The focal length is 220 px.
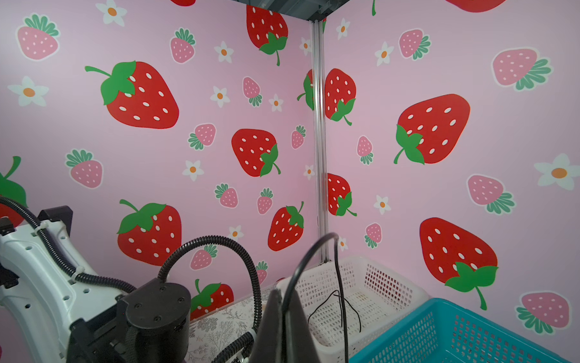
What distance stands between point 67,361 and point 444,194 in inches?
30.09

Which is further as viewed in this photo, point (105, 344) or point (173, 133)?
point (173, 133)

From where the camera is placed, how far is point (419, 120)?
619mm

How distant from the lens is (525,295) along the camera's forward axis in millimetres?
481

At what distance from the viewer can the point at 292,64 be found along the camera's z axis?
84.3 cm

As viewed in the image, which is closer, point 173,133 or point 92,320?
point 92,320

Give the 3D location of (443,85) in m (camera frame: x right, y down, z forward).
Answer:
(0.393, -0.231, 0.560)

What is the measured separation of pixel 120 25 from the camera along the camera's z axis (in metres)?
0.554

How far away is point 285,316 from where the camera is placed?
7.7 centimetres

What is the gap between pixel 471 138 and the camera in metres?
0.527

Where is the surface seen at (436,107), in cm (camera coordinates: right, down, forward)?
(38.9, -18.4, 58.0)

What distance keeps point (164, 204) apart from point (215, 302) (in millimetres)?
374

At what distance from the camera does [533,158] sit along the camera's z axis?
0.450 m

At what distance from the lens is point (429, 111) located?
0.595 metres

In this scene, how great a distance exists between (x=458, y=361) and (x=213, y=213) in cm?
73.8

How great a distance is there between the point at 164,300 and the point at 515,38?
0.740 metres

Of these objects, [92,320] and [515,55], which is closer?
[92,320]

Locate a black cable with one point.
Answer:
[305,259]
